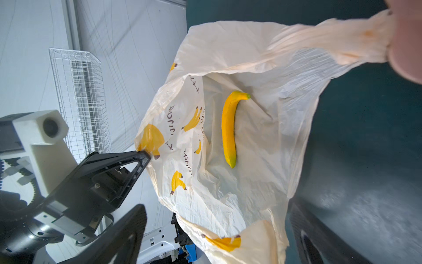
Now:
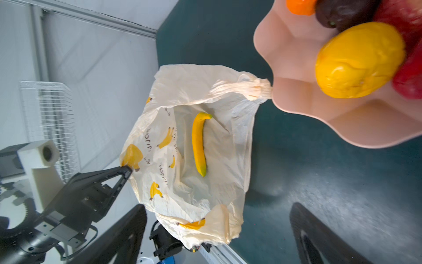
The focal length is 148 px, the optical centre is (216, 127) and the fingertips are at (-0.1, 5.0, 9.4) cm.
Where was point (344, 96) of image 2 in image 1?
out of view
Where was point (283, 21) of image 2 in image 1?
out of view
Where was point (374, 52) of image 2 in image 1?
out of view
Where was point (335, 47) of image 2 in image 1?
out of view
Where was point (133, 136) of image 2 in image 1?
[151, 114]
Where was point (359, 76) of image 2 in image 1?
out of view
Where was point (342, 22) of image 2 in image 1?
out of view
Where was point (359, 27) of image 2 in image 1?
out of view
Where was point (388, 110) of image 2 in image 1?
out of view
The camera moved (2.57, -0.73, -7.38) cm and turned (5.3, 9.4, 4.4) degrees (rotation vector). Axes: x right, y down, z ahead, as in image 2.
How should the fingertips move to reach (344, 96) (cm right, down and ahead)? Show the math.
In image 1: out of view, so can't triangulate
Depth: about 15.3 cm
Right of the camera: about 13.3 cm
Down from the camera: about -2.9 cm
Offset = (right, down, depth) - fingertips = (13.3, -2.9, 15.3) - (-0.1, 5.0, 9.4) = (13.4, -7.9, 5.9) cm
Would the fingertips close on that exact spot? no
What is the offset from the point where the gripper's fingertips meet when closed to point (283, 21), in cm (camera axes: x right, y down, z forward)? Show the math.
In image 1: out of view, so can't triangulate
Depth: about 20.6 cm
Right of the camera: about 9.4 cm
Down from the camera: about -13.8 cm
Offset = (right, down, depth) - fingertips = (9.4, -13.8, 20.6) - (-0.1, 5.0, 9.4) = (9.5, -18.8, 11.2) cm
Would the fingertips close on that exact spot? no
